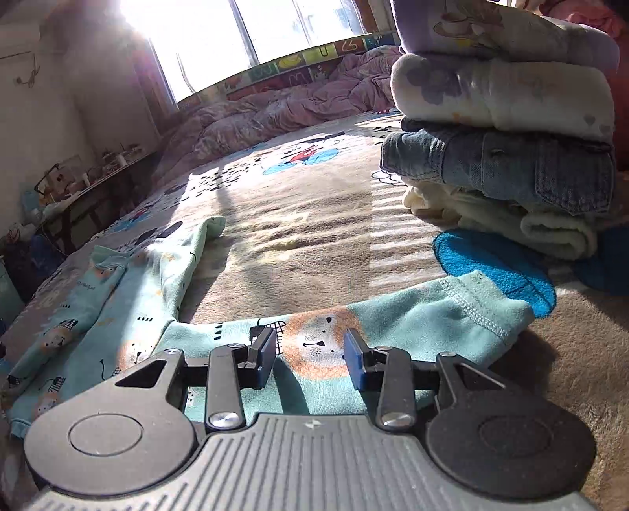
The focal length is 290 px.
Q1. In this picture, how far from the camera is point (537, 374) in centimeters? Reply in plain English.
A1. From the viewpoint of this photo, point (537, 374) is 10.1cm away.

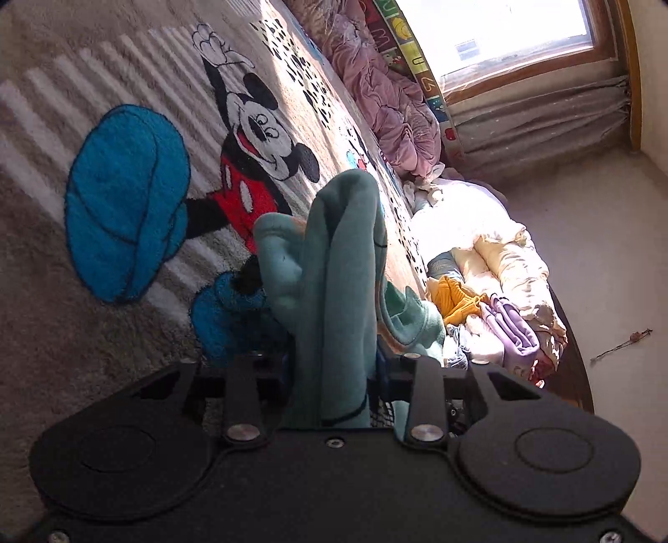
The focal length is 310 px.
Q2. In this picture, how far from the camera is point (376, 35) in centimeters? Reply in plain English.
A2. From the viewpoint of this photo, point (376, 35) is 121.3cm away.

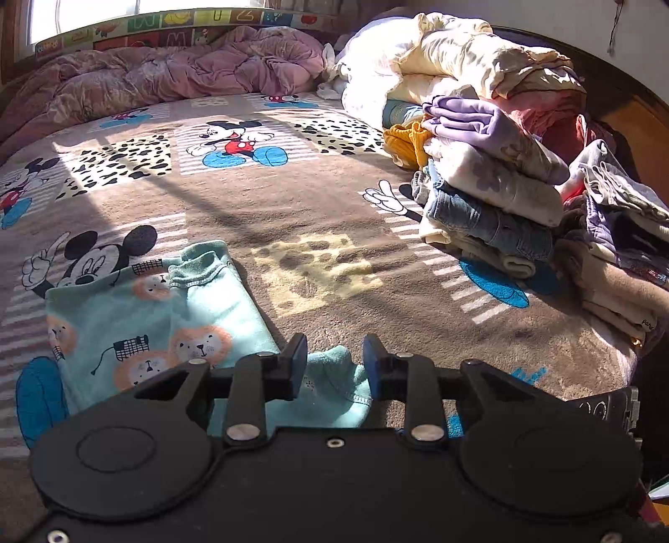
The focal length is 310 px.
Q3. In this picture, how far from the camera is point (577, 318) in centimeters? Reply in plain English.
A3. From the viewpoint of this photo, point (577, 318) is 39.1cm away.

